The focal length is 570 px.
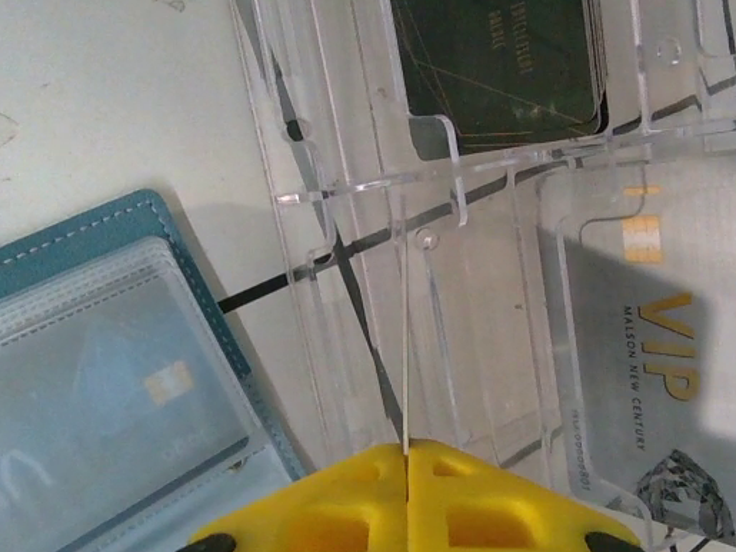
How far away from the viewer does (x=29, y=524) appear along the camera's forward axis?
5.50 inches

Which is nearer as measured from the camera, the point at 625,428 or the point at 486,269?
the point at 625,428

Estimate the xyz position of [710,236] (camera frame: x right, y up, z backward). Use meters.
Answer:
(0.073, 0.008, -0.116)

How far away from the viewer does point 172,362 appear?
148 millimetres

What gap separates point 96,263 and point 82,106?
0.131ft

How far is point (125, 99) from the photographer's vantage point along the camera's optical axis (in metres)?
0.146

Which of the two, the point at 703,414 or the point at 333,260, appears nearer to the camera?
the point at 703,414

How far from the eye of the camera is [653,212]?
0.124 m

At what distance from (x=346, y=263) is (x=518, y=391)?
0.083 m

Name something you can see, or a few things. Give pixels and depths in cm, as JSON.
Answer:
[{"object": "chip", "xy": [175, 379], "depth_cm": 14.8}, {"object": "silver VIP card", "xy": [685, 359], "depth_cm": 12.6}]

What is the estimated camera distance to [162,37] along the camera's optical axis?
14.8 centimetres

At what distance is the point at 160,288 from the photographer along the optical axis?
144 mm

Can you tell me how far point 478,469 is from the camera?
78 millimetres

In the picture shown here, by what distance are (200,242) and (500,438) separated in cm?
12.6

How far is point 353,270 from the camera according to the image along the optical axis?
0.176 metres

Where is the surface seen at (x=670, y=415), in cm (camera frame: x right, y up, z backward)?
(7.2, -3.3, -13.2)

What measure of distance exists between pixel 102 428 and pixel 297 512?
93mm
